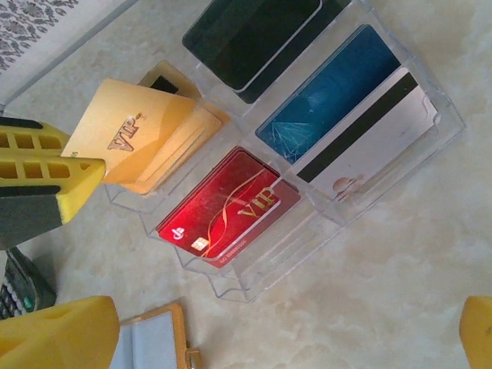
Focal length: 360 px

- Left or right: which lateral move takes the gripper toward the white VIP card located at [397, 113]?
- right
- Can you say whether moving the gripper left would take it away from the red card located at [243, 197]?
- no
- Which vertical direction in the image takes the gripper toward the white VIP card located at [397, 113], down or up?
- up
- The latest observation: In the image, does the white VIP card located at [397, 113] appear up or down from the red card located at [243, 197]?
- up
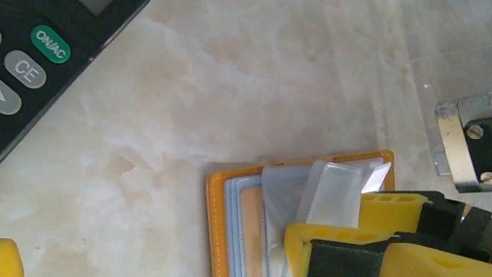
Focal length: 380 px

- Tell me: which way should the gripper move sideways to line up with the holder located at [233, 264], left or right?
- right
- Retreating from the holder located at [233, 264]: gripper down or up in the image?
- up
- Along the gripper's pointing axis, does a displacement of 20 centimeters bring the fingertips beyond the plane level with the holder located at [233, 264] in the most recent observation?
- yes
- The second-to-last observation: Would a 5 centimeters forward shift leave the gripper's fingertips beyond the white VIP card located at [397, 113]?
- no
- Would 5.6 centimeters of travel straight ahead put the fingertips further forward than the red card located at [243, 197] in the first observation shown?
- no
